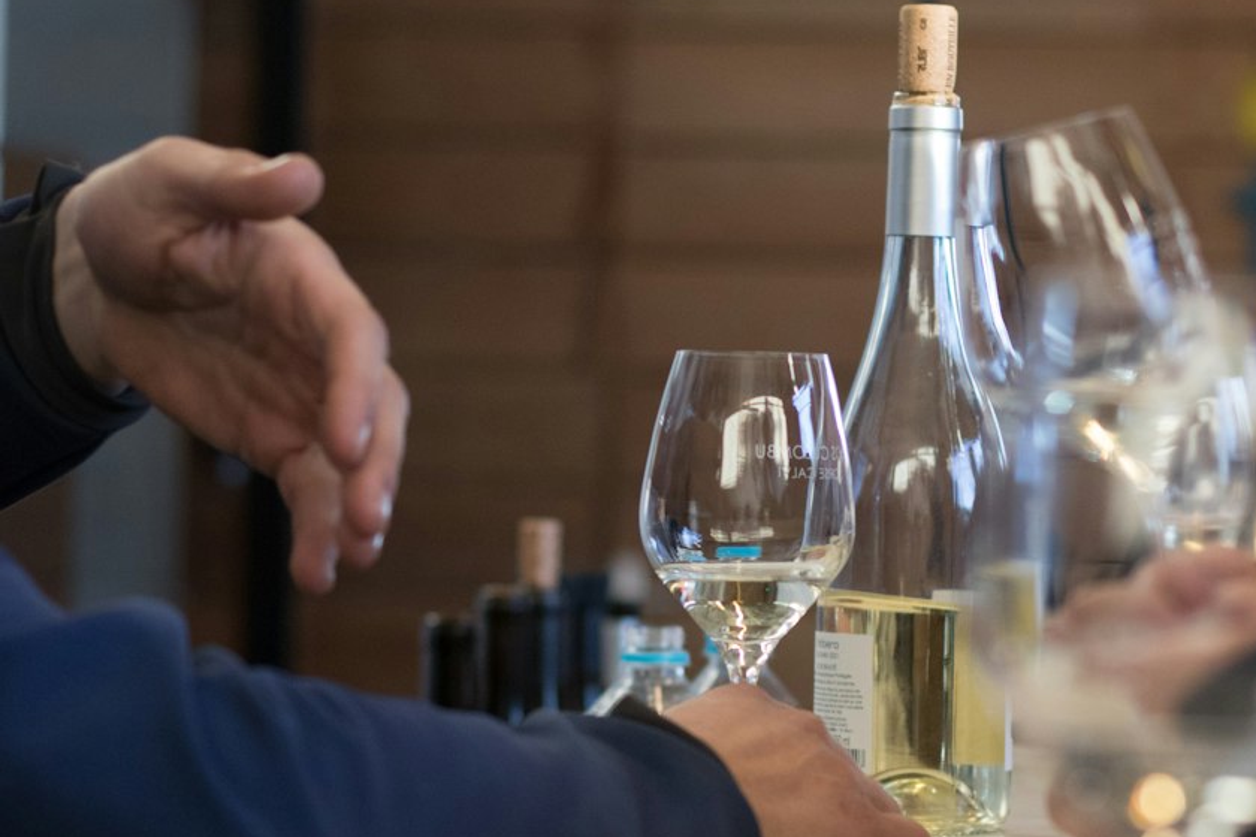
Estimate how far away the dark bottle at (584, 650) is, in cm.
252.4
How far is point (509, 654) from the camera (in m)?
2.362
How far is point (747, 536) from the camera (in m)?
1.982
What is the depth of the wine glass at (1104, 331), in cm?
175.2
